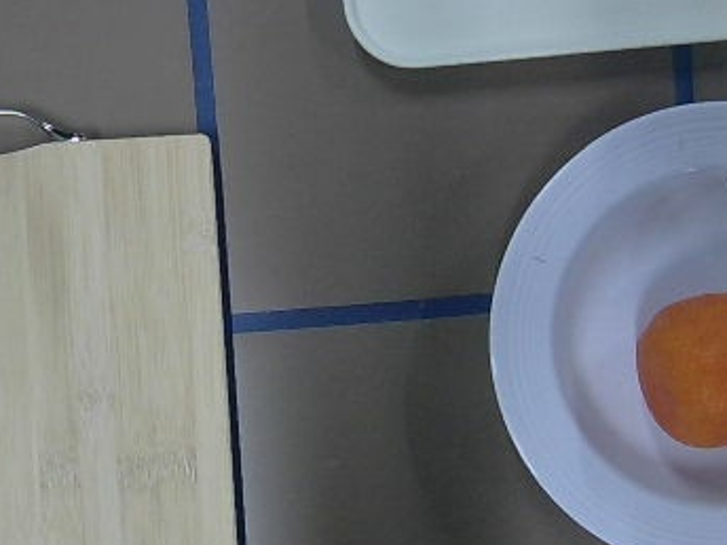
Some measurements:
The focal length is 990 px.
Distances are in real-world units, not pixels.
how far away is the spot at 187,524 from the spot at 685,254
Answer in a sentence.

The straight-line distance between the spot at 685,254 and the spot at 187,524 is 282mm.

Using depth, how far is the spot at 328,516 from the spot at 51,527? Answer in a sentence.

A straight line from the spot at 328,516 to the spot at 51,527 would be 138mm long.

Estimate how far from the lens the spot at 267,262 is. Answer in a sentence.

The estimated depth of the spot at 267,262 from the camera is 499mm.

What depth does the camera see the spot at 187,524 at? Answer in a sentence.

From the viewpoint of this photo, the spot at 187,524 is 485mm away.

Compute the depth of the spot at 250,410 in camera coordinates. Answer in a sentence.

Measured from the camera, the spot at 250,410 is 497mm away.

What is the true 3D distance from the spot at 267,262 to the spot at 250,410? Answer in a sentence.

As the crow flies, the spot at 267,262 to the spot at 250,410 is 75mm.

